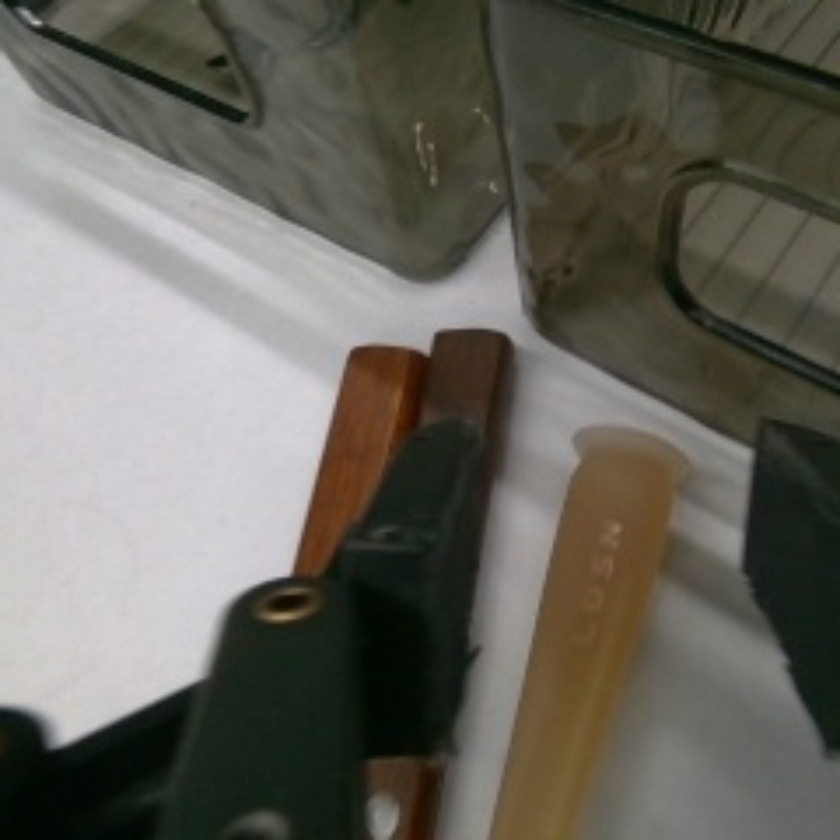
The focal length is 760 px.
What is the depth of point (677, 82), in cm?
8.7
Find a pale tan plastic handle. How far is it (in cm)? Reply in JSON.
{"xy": [635, 467], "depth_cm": 12.5}
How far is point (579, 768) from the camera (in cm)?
11.0
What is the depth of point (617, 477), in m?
0.124
